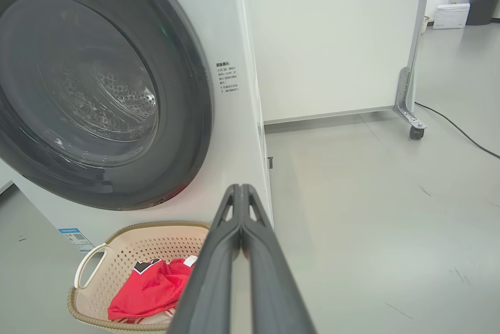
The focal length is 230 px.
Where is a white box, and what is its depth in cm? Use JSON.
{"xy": [453, 13], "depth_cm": 217.9}
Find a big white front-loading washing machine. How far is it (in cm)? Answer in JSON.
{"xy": [100, 86], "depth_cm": 42.6}
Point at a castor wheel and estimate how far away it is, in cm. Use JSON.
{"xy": [417, 133], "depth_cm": 80.6}
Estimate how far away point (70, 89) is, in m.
0.432
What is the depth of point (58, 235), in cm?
79.2
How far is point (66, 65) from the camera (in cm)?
40.0
